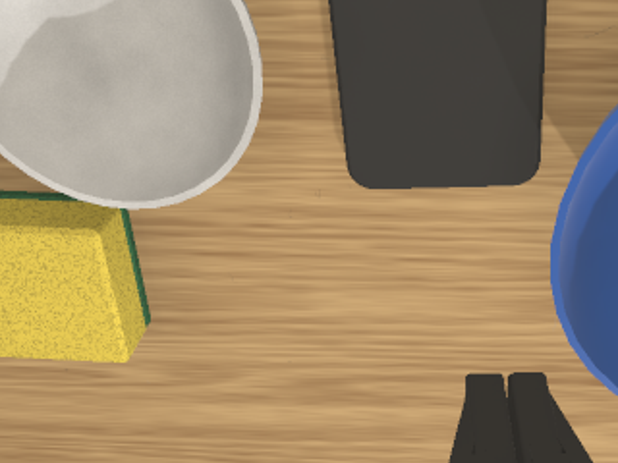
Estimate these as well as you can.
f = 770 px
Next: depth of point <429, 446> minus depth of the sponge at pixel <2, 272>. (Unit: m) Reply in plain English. The distance from the camera to point <429, 446> minus the distance to the sponge at pixel <2, 272> comes out to 0.055 m.
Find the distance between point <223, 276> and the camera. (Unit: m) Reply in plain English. The depth of point <223, 276> is 0.346 m.
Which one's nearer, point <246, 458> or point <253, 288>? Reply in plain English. Of point <246, 458> and point <253, 288>, the camera is closer to point <253, 288>.
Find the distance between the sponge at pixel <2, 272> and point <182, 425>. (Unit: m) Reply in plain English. Measured point to point, the sponge at pixel <2, 272> and point <182, 425> are 0.123 m apart.
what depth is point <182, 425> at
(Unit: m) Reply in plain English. The photo places point <182, 425> at a depth of 0.397 m.
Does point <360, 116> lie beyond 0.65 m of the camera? No
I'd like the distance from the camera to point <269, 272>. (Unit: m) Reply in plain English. From the viewpoint of this photo, point <269, 272> is 0.340 m away.
